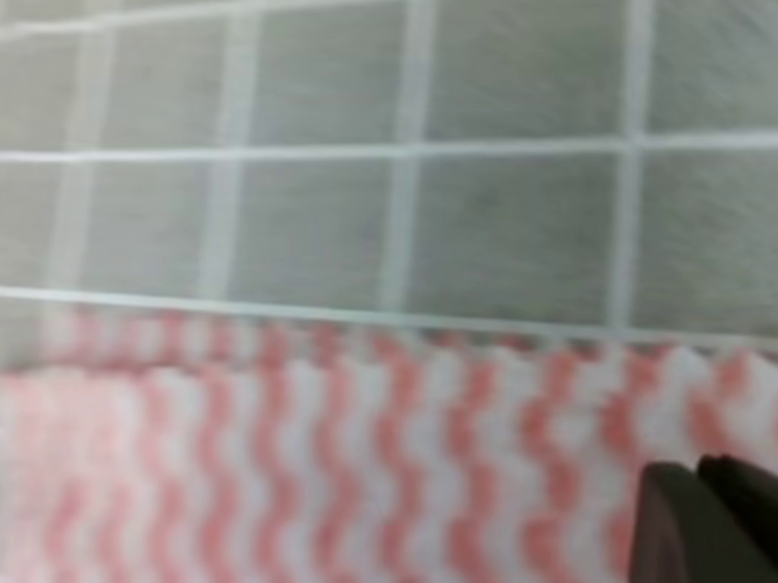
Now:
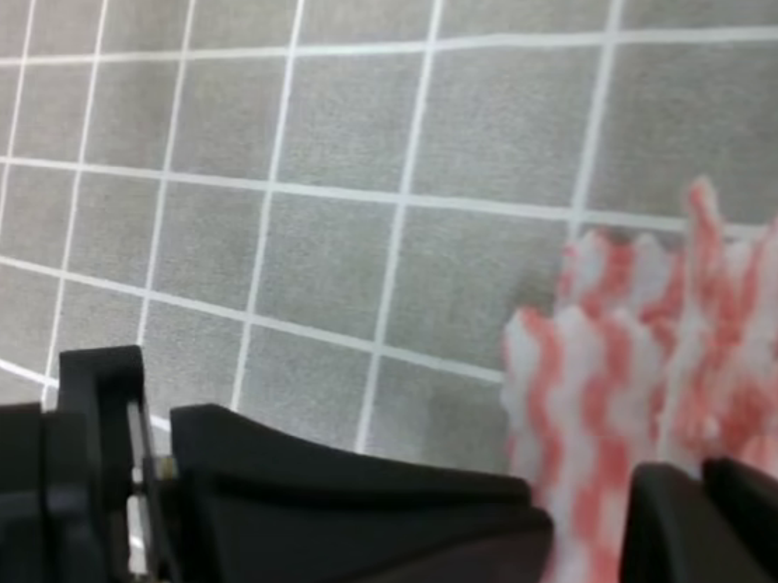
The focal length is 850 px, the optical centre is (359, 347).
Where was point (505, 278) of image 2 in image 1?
[3, 349]
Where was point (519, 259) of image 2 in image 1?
[15, 333]
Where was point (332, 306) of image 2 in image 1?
out of view
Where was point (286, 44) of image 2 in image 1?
out of view
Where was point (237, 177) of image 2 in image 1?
out of view
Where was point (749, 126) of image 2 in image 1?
[169, 226]
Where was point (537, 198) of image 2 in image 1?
[31, 282]
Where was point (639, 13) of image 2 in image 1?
[106, 142]
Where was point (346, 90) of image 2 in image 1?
out of view
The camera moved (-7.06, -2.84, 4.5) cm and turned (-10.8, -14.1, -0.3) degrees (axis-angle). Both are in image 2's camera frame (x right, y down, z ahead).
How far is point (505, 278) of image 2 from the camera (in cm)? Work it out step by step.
In image 1: (3, 349)
Lens distortion: small
Corrected for the turn = (3, 349) rotated by (10.8, 14.1, 0.3) degrees = (227, 190)
Disparity in x = 227 − 505 = -278 px
Pixels from centre = 227 − 359 = -132 px
Depth = (focal length × move right − pixels from centre × move ahead) ÷ disparity = (850 × (-7.06) − (-132) × 4.5) ÷ (-278) = (-6001 − (-594)) ÷ (-278) = -5407 ÷ (-278) = 19.4 cm
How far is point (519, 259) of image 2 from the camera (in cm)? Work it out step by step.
In image 1: (15, 333)
Lens distortion: small
Corrected for the turn = (15, 333) rotated by (10.8, 14.1, 0.3) degrees = (237, 175)
Disparity in x = 237 − 519 = -282 px
Pixels from centre = 237 − 359 = -122 px
Depth = (focal length × move right − pixels from centre × move ahead) ÷ disparity = (850 × (-7.06) − (-122) × 4.5) ÷ (-282) = (-6001 − (-549)) ÷ (-282) = -5452 ÷ (-282) = 19.3 cm
